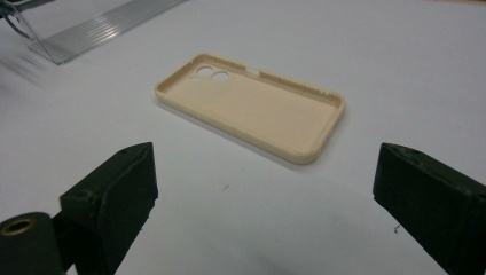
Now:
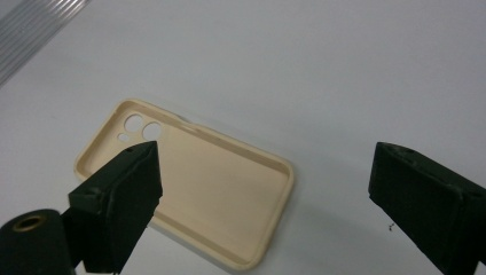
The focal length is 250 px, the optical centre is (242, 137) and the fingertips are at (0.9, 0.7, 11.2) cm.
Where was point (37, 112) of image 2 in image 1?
[125, 61]
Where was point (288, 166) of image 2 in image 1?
[339, 98]
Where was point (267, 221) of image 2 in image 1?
[319, 135]
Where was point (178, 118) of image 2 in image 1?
[244, 68]
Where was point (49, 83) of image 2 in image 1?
[137, 46]
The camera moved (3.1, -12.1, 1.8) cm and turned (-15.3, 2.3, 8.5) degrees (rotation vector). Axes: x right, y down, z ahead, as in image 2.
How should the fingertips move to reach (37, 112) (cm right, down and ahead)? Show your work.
Same point in image 1: (125, 61)
Lens distortion: small
Corrected for the turn = (125, 61) rotated by (15.3, -2.3, -8.5) degrees = (80, 0)
Parallax in y = 0 - 112 = -112 px
Pixels from centre = 0 - 137 = -137 px
Depth = (focal length * move down - pixels from centre * move ahead) / parallax = (250 * (-12.1) - (-137) * 1.8) / (-112) = (-3025 - (-246.6)) / (-112) = -2778.4 / (-112) = 24.8 cm
Right of the camera ≈ -20.6 cm
Down from the camera ≈ -2.4 cm
From the fingertips = (right, down, depth) - fingertips = (-20.6, -2.4, 24.8) - (0.9, 0.7, 11.2) = (-21.5, -3.1, 13.6) cm
Between the fingers? no
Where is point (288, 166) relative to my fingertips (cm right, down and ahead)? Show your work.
Same point in image 1: (339, 98)
Lens distortion: small
Corrected for the turn = (339, 98) rotated by (15.3, -2.3, -8.5) degrees = (323, 11)
Parallax in y = 11 - 166 = -155 px
Pixels from centre = 11 - 137 = -126 px
Depth = (focal length * move down - pixels from centre * move ahead) / parallax = (250 * (-12.1) - (-126) * 1.8) / (-155) = (-3025 - (-226.8)) / (-155) = -2798.2 / (-155) = 18.1 cm
Right of the camera = (x - centre x) * depth / focal length = (288 - 242) * 18.1 / 250 = 3.3 cm
Down from the camera = (y - centre y) * depth / focal length = (166 - 137) * 18.1 / 250 = 2.1 cm
From the fingertips = (right, down, depth) - fingertips = (3.3, 2.1, 18.1) - (0.9, 0.7, 11.2) = (2.4, 1.4, 6.9) cm
Between the fingers? no
